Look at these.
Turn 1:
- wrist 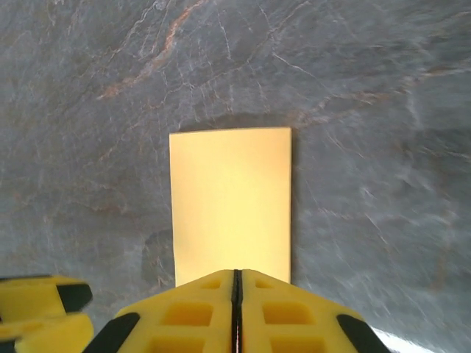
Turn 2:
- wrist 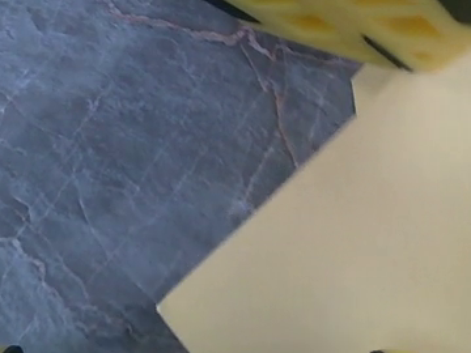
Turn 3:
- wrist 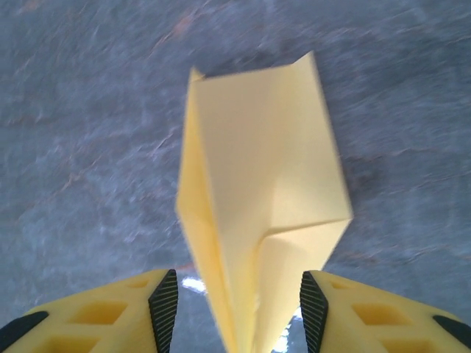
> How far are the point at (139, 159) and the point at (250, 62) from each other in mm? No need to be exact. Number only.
106
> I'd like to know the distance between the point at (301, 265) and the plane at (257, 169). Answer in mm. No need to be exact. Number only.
61
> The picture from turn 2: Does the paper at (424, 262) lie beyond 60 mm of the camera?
Yep
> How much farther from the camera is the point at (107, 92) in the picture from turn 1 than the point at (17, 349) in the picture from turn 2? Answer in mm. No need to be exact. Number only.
161
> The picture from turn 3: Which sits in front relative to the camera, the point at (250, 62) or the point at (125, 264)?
point at (250, 62)
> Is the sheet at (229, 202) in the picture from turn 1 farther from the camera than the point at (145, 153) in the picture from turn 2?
Yep
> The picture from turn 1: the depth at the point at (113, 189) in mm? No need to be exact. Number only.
251
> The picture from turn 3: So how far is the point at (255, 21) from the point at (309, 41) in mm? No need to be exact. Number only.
37
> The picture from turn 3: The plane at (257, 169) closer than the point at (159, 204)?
Yep
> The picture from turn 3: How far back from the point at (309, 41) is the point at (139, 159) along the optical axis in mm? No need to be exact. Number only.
47
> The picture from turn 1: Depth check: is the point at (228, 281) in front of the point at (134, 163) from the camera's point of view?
Yep
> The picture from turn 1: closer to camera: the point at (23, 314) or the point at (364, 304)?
point at (364, 304)
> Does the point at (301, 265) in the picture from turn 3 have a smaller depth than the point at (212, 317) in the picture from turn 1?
Nope
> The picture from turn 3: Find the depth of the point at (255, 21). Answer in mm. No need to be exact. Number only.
179
